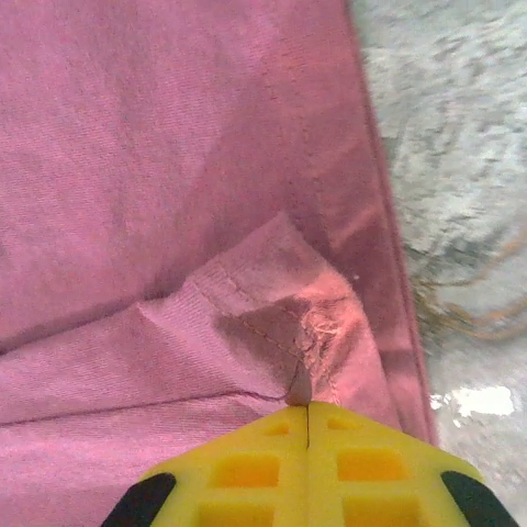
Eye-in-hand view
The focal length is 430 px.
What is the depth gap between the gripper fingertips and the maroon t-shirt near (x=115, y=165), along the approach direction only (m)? About 0.043m
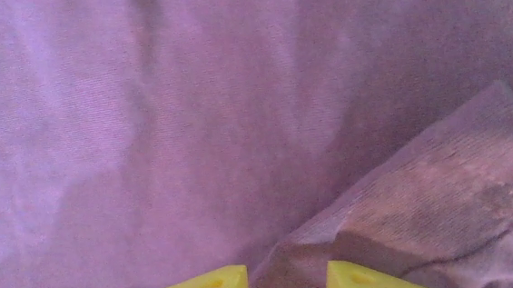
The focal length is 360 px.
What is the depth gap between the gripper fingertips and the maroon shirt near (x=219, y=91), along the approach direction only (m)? About 0.030m
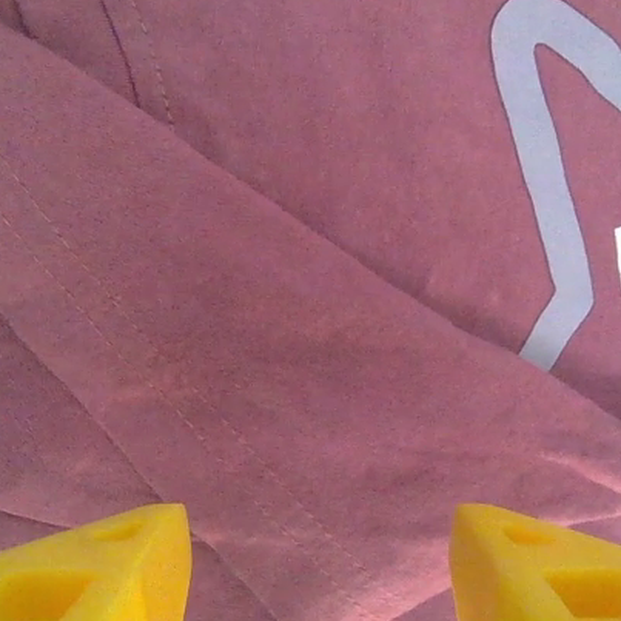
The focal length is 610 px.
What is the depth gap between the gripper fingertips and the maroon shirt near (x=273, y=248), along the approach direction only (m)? About 0.056m
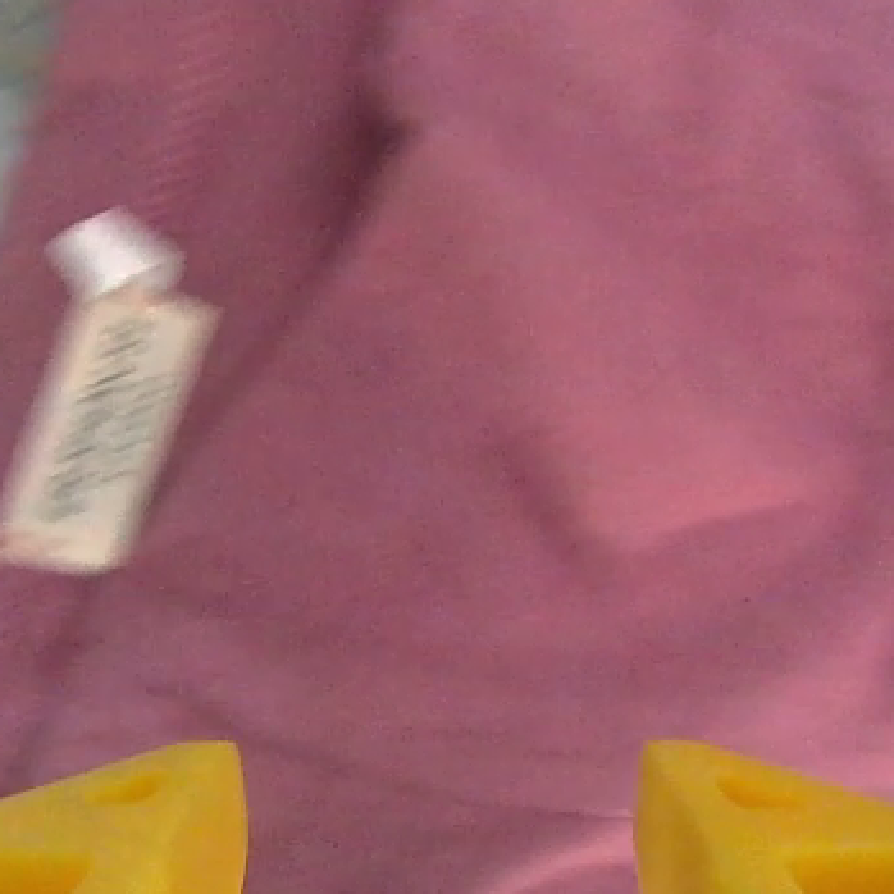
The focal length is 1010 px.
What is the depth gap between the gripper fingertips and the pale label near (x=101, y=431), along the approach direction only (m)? About 0.060m
